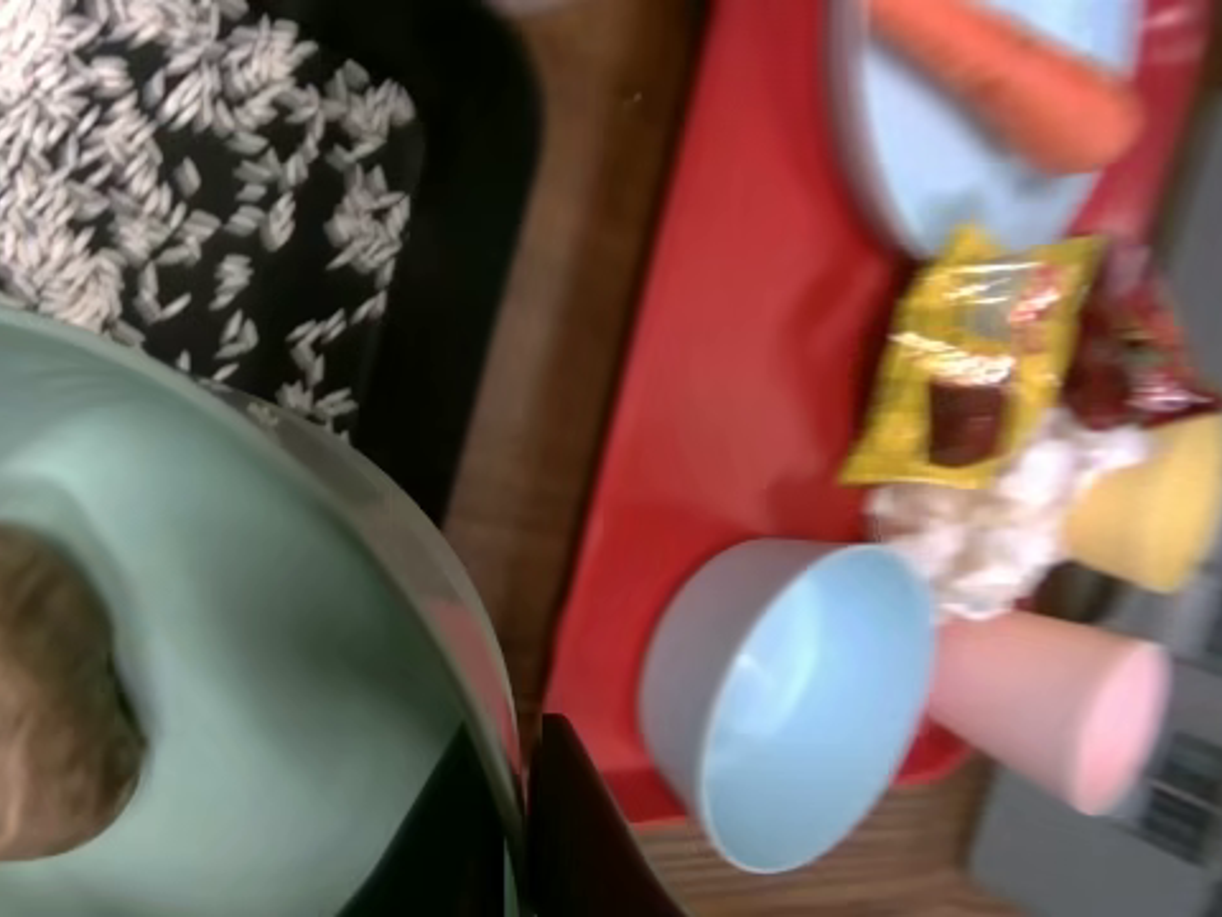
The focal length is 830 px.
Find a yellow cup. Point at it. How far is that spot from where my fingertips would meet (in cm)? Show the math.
Where the fingertips would meet: pixel (514, 754), depth ~ 9.5 cm
Yellow cup: pixel (1141, 523), depth ~ 30.5 cm
Ahead = object depth - fingertip depth = 30.5 - 9.5 = 21.0 cm
Right of the fingertips ~ 23.2 cm
Down from the fingertips ~ -1.1 cm
Straight-line distance = sqrt(ahead**2 + right**2 + down**2) = sqrt(21.0**2 + 23.2**2 + (-1.1)**2) = 31.3 cm
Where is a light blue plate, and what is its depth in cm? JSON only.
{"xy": [938, 177], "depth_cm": 32.2}
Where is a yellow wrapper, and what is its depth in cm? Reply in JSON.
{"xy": [983, 332], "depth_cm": 29.5}
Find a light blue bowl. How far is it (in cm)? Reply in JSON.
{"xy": [790, 658], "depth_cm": 33.0}
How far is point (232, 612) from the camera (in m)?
0.122
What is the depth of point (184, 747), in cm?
12.7
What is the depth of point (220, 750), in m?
0.126
